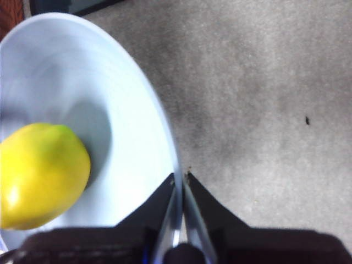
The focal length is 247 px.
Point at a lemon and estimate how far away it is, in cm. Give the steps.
Position in the image: (41, 173)
Opposite edges: (45, 123), (45, 223)
Size in pixels = 223 - 123 = 100 px
True size ~ 6.8 cm
Distance from the camera = focal length * true size / size in pixels = 247 * 6.8 / 100 = 16.8 cm
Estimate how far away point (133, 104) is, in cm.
15.8
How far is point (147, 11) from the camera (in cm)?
21.9
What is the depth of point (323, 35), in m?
0.15
